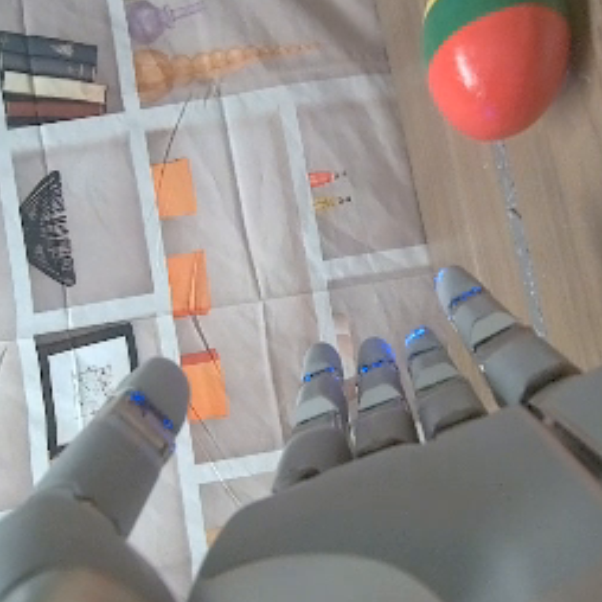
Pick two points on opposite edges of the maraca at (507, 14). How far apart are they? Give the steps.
Actual size ≈ 4.9 cm
Endpoints: (427, 6), (564, 20)
Apparent size = √((564 − 427)² + (20 − 6)²) = 138 px
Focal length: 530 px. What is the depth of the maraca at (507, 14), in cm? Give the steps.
Distance = focal length × actual size / apparent size = 530 × 4.9 / 138 = 18.8 cm
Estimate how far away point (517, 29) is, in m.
0.184
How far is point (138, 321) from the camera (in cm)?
53.1
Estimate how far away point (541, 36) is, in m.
0.186
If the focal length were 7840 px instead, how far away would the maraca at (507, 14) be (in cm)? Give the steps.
Distance = focal length × actual size / apparent size = 7840 × 4.9 / 138 = 278.4 cm
